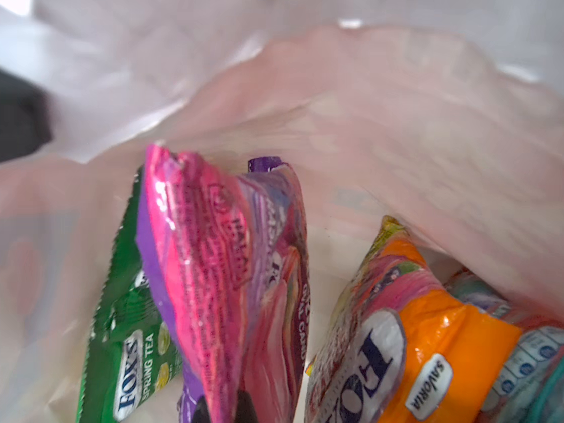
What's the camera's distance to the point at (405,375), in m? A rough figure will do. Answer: Estimated at 0.13 m.
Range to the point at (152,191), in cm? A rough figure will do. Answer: Roughly 6 cm from the viewpoint.
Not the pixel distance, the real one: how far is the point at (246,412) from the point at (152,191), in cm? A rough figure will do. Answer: 5 cm or so.
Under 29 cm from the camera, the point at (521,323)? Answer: yes
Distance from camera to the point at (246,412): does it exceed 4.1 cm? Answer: yes
